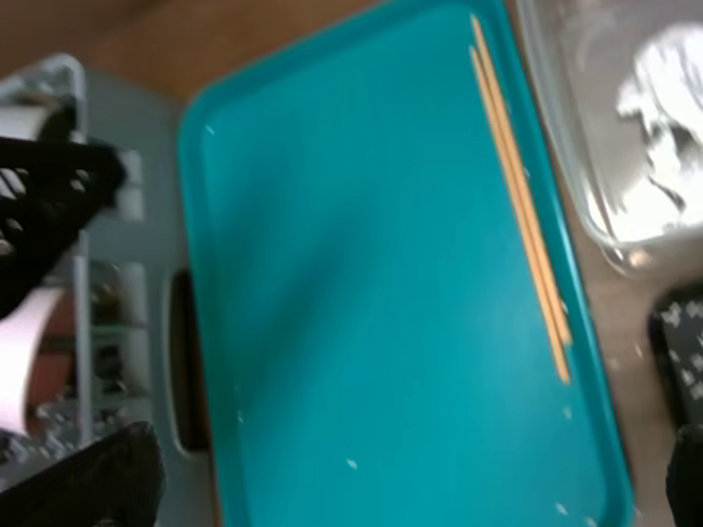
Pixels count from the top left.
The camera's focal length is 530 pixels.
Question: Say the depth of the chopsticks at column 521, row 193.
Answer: 34.9 centimetres.

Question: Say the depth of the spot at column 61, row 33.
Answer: 59.3 centimetres.

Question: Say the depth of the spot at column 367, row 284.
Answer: 40.1 centimetres.

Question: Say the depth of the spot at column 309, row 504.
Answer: 40.7 centimetres.

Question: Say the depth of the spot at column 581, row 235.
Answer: 33.0 centimetres.

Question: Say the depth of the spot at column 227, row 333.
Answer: 46.2 centimetres.

